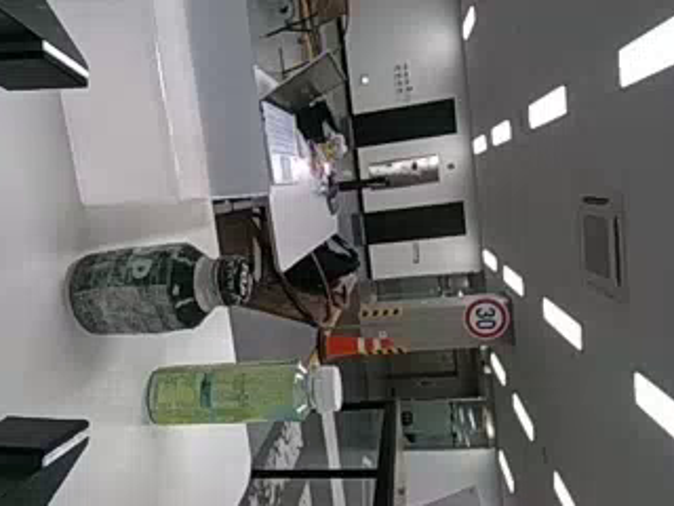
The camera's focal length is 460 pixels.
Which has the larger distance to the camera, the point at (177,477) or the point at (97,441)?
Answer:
point at (177,477)
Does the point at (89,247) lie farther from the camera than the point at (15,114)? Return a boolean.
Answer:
true
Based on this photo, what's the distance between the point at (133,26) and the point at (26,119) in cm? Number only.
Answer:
10.3
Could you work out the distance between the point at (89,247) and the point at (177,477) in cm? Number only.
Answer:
26.9
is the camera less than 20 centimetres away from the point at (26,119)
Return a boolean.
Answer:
false
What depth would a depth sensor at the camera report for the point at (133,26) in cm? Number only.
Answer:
32.9
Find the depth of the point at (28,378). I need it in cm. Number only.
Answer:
29.7
